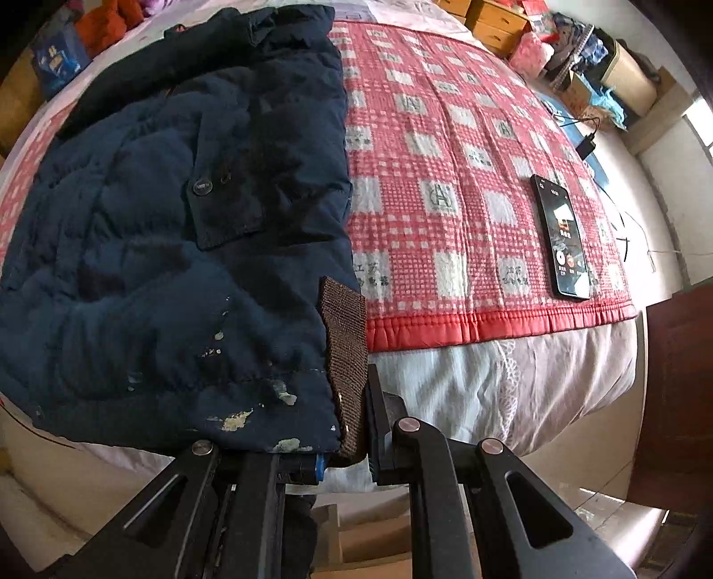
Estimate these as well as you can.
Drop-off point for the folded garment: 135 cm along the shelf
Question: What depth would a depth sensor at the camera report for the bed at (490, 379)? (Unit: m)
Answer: About 0.221m

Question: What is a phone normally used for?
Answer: Making calls and sending messages

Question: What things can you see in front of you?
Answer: A dark blue padded garment, a red and white patterned cover, a phone, some cables and wooden furniture.

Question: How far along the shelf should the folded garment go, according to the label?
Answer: 135 cm

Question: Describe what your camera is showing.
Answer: Your gripper is at the edge of a bed with a red and white checked cover, where a paint-stained dark blue padded garment is spread out and a phone lies to the right.

